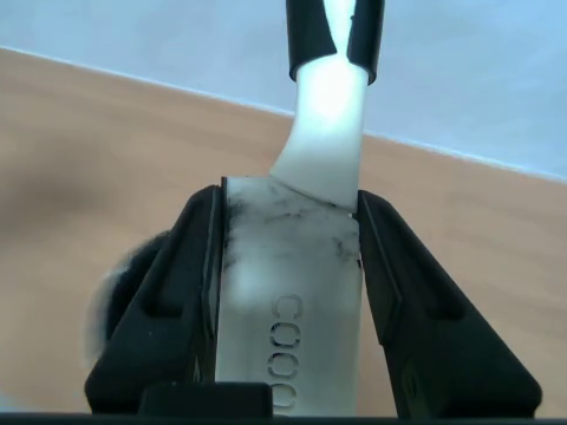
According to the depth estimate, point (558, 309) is 0.468 m from the camera.
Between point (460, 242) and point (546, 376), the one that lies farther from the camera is point (460, 242).
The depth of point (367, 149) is 0.644 m.
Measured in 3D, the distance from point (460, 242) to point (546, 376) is 0.184 m.
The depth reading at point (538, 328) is 0.451 m.
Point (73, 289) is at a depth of 0.483 m.
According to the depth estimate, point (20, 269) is 0.506 m from the camera.
